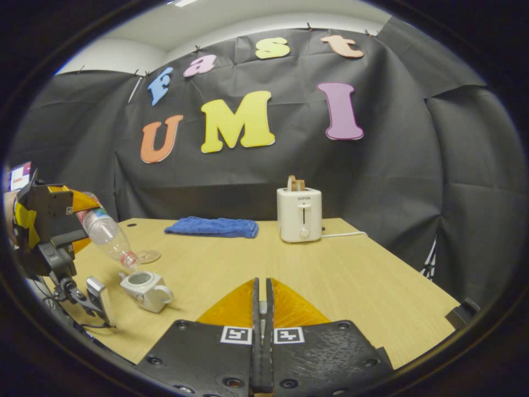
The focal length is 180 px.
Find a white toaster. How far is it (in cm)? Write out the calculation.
Position in the image: (299, 214)
Endpoints: (277, 212), (321, 212)
Size in pixels = 321 - 277 = 44 px
True size ≈ 13.0 cm
Distance = focal length * true size / size in pixels = 180 * 13.0 / 44 = 53.2 cm
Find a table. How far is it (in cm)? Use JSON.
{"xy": [352, 275], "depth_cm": 29.1}
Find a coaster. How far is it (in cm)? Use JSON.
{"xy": [148, 256], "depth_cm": 38.7}
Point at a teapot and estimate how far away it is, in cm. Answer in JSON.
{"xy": [145, 288], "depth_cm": 17.5}
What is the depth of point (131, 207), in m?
0.892
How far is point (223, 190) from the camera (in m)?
0.756
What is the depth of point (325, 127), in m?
0.602
